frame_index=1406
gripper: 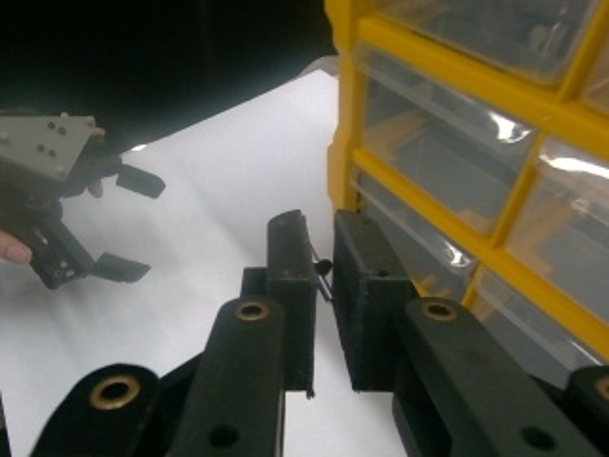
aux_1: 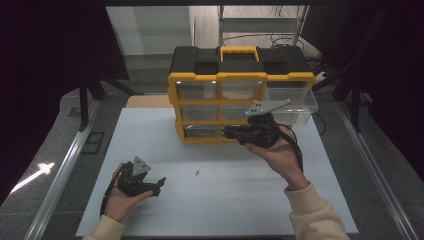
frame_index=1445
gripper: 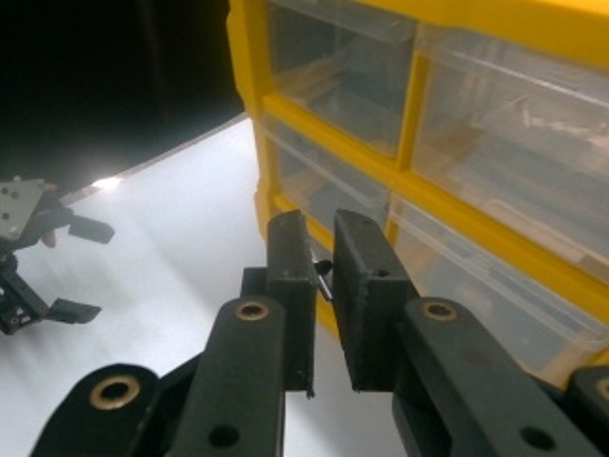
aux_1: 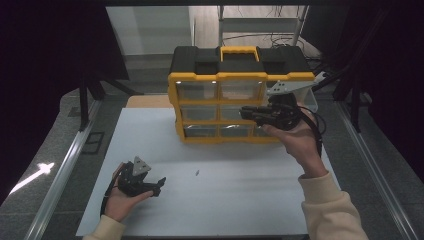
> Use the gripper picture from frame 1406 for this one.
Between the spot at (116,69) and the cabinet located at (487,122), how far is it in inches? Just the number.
17.7
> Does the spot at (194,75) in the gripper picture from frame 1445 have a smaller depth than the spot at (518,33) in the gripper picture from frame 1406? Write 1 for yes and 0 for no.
0
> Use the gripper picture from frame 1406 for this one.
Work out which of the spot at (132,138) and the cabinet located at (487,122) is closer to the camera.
cabinet located at (487,122)
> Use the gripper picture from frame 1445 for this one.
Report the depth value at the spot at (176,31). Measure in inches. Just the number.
21.1
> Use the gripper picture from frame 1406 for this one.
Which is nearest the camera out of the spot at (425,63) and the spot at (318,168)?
spot at (425,63)
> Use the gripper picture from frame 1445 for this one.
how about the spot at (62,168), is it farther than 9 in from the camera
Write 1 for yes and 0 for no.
1
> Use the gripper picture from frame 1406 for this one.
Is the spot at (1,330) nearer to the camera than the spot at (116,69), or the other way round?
spot at (1,330)
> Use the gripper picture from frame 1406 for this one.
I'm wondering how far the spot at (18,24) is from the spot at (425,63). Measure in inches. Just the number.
17.1
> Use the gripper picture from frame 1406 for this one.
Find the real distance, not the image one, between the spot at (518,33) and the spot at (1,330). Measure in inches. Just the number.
17.5
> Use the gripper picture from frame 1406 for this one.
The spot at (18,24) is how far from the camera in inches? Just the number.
16.4
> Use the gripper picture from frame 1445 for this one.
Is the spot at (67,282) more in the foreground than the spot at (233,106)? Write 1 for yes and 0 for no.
1
